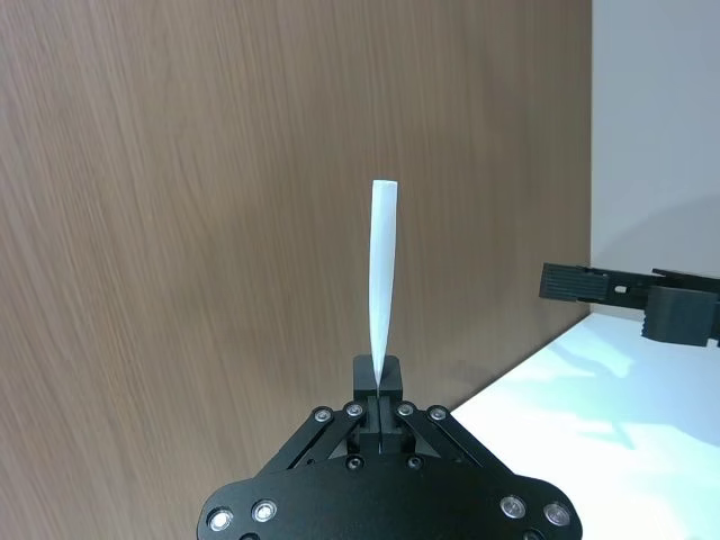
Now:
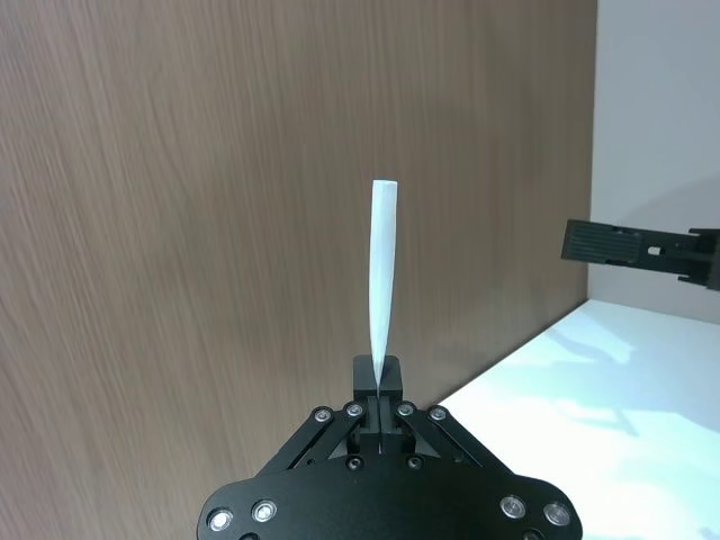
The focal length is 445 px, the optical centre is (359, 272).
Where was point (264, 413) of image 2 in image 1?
[280, 428]
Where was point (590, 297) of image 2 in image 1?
[592, 311]
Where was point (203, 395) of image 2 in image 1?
[223, 413]
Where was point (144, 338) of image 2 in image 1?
[171, 362]
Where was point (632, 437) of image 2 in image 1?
[630, 448]
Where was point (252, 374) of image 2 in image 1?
[268, 392]
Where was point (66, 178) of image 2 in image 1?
[105, 223]
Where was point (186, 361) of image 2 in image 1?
[208, 382]
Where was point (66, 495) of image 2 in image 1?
[104, 505]
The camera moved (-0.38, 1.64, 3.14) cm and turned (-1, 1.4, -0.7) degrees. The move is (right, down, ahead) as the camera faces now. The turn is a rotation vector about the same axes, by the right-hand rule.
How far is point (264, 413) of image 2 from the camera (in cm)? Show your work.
Match in image 1: (280, 428)
Lens distortion: small
With the camera's turn undone = (280, 428) rotated by (1, -1.4, 0.7) degrees = (267, 419)
Disparity in y = 419 - 413 = 6 px, too small to triangulate
Depth by eye: about 39.2 cm
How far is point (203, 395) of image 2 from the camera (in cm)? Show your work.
Match in image 1: (223, 413)
Lens distortion: small
With the camera's turn undone = (223, 413) rotated by (1, -1.4, 0.7) degrees = (210, 404)
Disparity in y = 404 - 395 = 9 px, too small to triangulate
Depth by eye: about 35.0 cm
